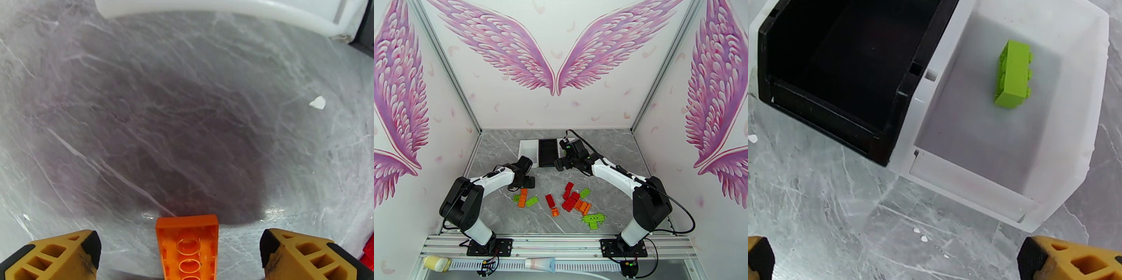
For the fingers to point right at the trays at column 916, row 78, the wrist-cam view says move up.
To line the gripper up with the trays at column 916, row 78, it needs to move 1.1 cm to the right.
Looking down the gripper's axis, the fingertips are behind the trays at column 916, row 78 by 10.1 cm.
